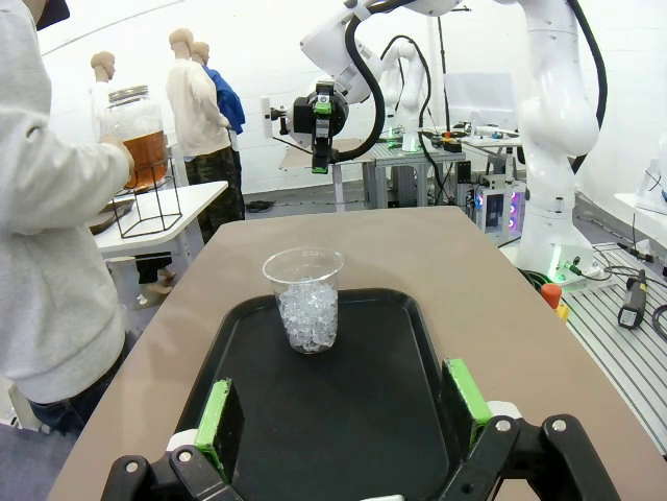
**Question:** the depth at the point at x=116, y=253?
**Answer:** Roughly 0.87 meters.

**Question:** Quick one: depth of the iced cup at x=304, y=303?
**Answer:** Roughly 0.40 meters.

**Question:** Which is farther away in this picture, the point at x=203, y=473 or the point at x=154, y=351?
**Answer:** The point at x=154, y=351.

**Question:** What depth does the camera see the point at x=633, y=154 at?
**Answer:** Roughly 2.14 meters.

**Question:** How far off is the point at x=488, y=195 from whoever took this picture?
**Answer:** Roughly 2.42 meters.

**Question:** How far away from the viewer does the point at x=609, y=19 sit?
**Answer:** Roughly 1.92 meters.

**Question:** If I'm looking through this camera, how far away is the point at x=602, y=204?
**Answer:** Roughly 2.67 meters.

